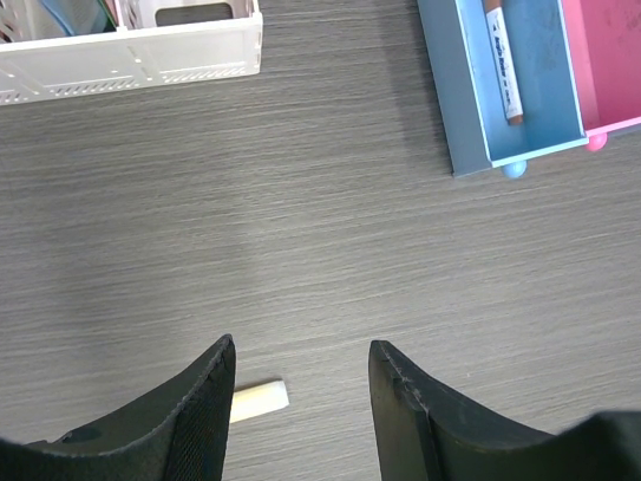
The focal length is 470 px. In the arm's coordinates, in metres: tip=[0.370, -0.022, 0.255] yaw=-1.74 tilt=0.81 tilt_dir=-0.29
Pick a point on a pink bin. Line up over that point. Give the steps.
Pink bin: pixel (617, 52)
Where the gripper would land: (273, 286)
Gap right in the picture ≈ 0.276 m
Gap up in the picture ≈ 0.188 m
Picture right, in the arm's axes = (cos(yaw), sin(yaw)) = (cos(-1.74), sin(-1.74)) = (-0.168, -0.986)
Picture up, in the arm's axes = (-sin(yaw), cos(yaw)) = (0.986, -0.168)
Move = gap right · picture right + gap up · picture up = 0.276 · (-0.168, -0.986) + 0.188 · (0.986, -0.168) = (0.139, -0.304) m
Target = tip + move = (0.370, -0.022) + (0.139, -0.304) = (0.509, -0.326) m
Distance to move = √(0.139² + (-0.304)²) = 0.334 m
Lined up to begin with (within 0.02 m)? 0.334 ≥ 0.02, so no
